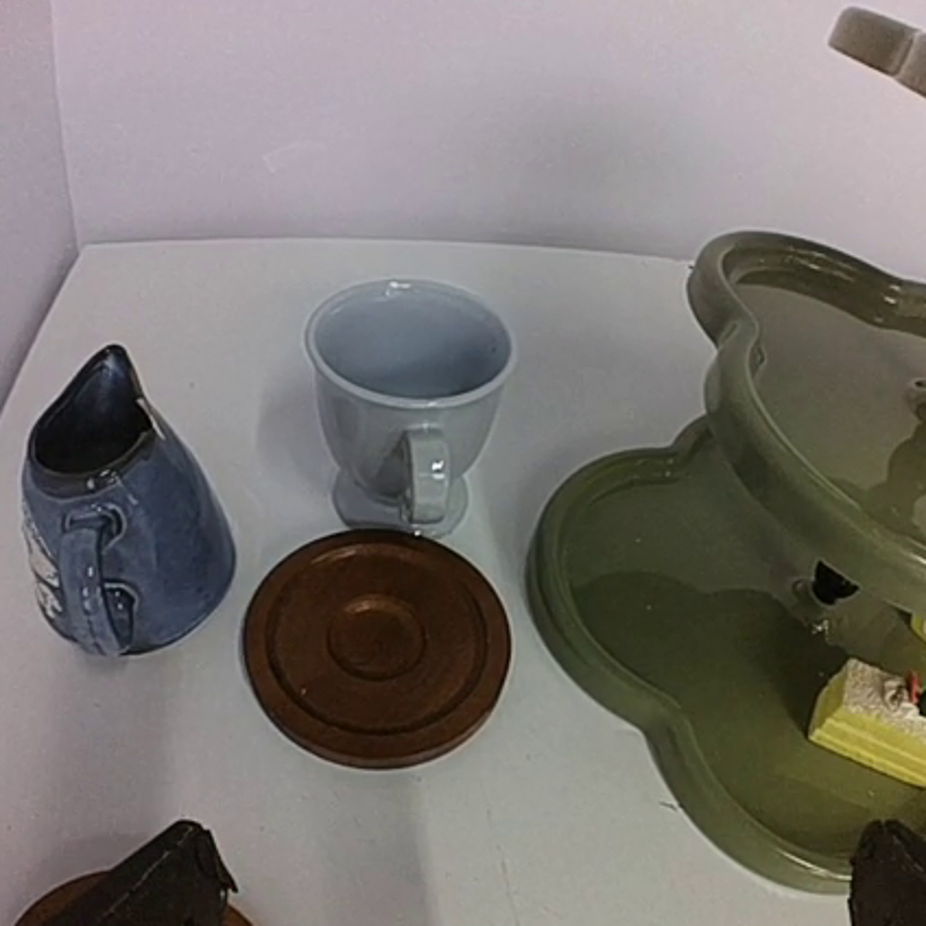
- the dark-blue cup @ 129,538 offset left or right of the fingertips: left 15.0 cm
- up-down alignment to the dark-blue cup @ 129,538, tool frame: down 3.0 cm
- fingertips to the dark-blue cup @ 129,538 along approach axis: 14.8 cm
